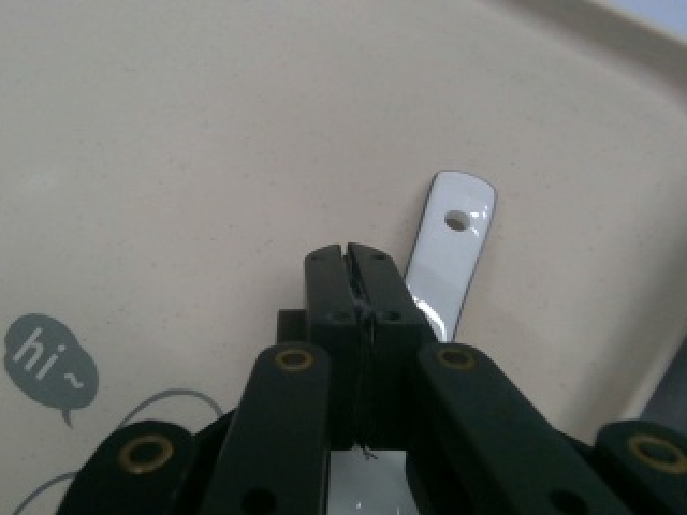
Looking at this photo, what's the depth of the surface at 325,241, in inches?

Maybe 5.1 in.

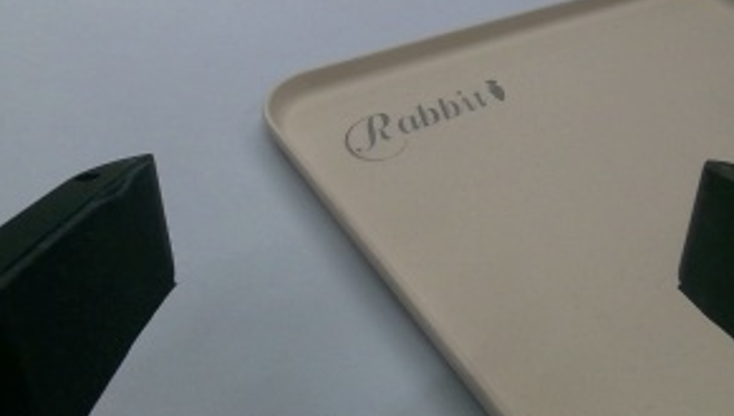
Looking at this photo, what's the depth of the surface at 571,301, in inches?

Maybe 7.6 in.

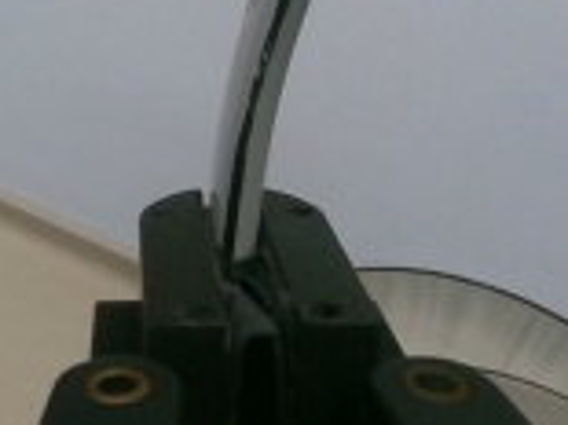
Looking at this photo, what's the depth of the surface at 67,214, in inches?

Maybe 12.8 in.

